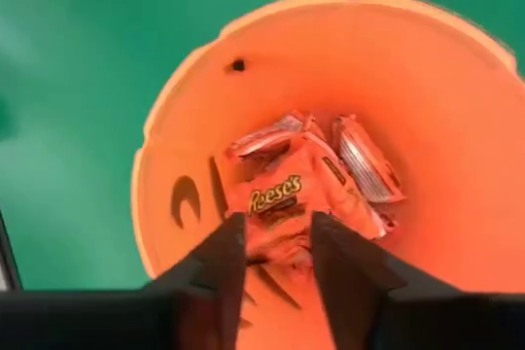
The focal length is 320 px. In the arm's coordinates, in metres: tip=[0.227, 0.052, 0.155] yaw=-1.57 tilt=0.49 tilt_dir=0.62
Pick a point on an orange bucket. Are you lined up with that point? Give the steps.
Orange bucket: pixel (385, 59)
Going straight down, the gripper lands at: (320, 201)
Offset right in the image ~ 0.041 m
Offset up in the image ~ 0.078 m
Image right, in the arm's axes = (cos(yaw), sin(yaw)) = (cos(-1.57), sin(-1.57)) = (0.001, -1.000)
Image up, in the arm's axes = (-sin(yaw), cos(yaw)) = (1.000, 0.001)
Move = offset right * image right + offset up * image up = 0.041 * (0.001, -1.000) + 0.078 * (1.000, 0.001) = (0.078, -0.041) m
Target = tip + move = (0.227, 0.052) + (0.078, -0.041) = (0.305, 0.011) m
Distance to move = sqrt(0.078**2 + (-0.041)**2) = 0.088 m
Lined up (within 0.02 m)? 0.088 >= 0.02, so no
